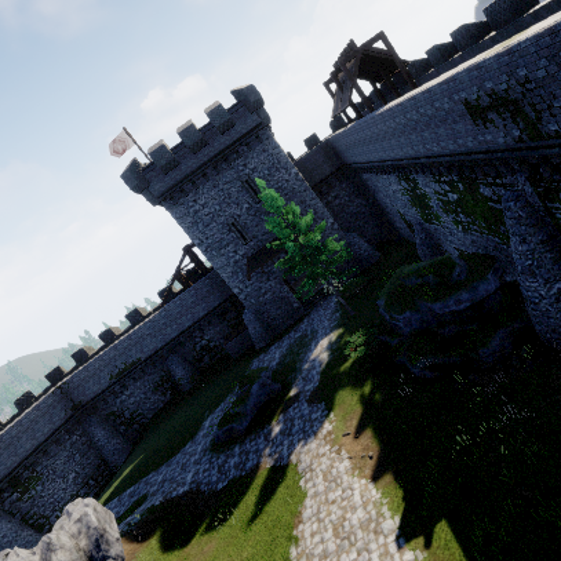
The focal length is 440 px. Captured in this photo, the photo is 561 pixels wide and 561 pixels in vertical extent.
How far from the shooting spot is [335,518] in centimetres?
1628

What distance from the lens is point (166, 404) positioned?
41846 millimetres

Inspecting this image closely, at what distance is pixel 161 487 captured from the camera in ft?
88.3

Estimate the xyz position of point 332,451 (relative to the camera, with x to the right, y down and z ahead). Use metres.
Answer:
(2.33, 7.11, 19.50)

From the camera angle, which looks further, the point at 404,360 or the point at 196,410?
the point at 196,410

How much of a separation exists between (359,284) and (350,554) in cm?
1990

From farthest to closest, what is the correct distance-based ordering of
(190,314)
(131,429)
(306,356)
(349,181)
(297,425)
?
1. (131,429)
2. (190,314)
3. (349,181)
4. (306,356)
5. (297,425)

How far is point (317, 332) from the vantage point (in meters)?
31.2

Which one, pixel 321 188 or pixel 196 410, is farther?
pixel 321 188

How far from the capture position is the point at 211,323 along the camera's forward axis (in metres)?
40.7

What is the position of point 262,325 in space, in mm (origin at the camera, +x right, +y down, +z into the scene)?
(-1245, 3467, 36775)

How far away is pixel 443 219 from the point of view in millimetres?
23534

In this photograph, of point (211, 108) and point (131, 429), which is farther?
point (131, 429)

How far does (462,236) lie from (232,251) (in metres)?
18.9

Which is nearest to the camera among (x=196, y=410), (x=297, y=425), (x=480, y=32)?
(x=480, y=32)

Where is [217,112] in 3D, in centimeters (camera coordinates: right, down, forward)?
(-457, -1244, 3211)

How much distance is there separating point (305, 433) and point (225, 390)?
41.8ft

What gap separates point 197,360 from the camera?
41.6 meters

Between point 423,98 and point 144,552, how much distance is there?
21.9m

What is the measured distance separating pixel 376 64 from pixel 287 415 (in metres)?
20.6

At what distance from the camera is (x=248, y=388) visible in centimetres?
2713

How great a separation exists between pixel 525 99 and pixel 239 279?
2860 cm

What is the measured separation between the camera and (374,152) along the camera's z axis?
25.0m
